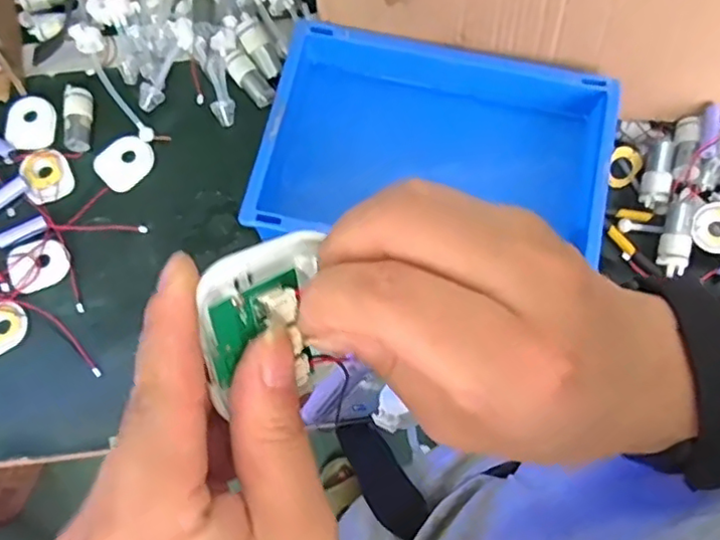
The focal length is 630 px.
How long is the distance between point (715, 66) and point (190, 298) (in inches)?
24.46

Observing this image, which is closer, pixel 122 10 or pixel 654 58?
pixel 654 58

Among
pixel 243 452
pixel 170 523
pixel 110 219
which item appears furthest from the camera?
pixel 110 219

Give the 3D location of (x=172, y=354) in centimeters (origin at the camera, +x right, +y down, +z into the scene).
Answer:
(-4.4, 2.0, 14.4)

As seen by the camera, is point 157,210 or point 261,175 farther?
point 157,210

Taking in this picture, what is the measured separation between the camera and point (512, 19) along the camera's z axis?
0.602 metres

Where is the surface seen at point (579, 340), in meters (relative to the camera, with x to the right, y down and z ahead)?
(0.050, 0.016, 0.142)

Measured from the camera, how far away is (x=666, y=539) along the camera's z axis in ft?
0.625

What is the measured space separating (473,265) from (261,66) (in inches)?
23.43

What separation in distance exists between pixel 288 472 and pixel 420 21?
0.539 meters

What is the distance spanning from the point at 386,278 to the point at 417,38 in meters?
0.526

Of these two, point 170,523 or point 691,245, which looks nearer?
point 170,523

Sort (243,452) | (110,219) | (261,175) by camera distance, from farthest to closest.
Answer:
(110,219), (261,175), (243,452)

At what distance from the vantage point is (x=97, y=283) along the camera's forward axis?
2.036ft

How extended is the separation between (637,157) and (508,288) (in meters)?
0.577

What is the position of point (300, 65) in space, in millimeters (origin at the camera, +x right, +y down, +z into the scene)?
(-59, -196, 630)

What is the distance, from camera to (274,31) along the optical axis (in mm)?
696

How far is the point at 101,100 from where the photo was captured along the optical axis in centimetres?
68.1

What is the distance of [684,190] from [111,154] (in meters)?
0.578

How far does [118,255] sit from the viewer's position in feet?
2.064

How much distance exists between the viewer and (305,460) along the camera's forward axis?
6.18 inches

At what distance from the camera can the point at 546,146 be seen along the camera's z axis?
2.147 ft

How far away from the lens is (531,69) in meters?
0.614
